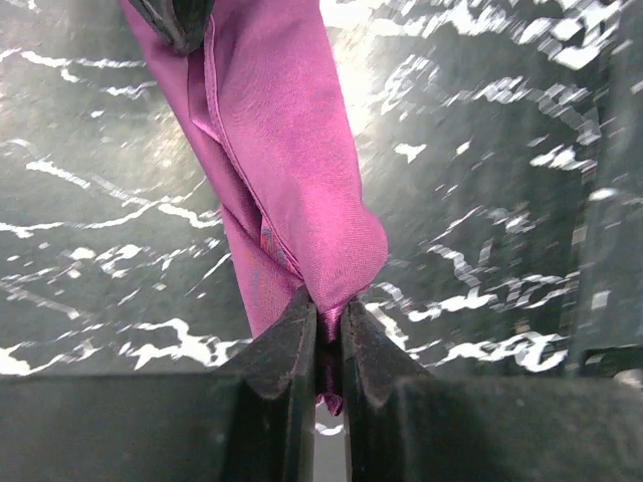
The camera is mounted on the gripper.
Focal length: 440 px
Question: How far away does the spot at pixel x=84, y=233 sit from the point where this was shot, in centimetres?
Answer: 22.0 centimetres

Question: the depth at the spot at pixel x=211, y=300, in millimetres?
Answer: 240 millimetres

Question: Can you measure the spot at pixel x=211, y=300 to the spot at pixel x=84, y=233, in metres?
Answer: 0.071 metres

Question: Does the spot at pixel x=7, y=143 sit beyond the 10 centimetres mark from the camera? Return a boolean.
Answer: True

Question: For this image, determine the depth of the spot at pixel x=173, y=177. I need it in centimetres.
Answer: 22.5 centimetres

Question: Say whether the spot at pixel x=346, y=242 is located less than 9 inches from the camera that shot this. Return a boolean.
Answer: True

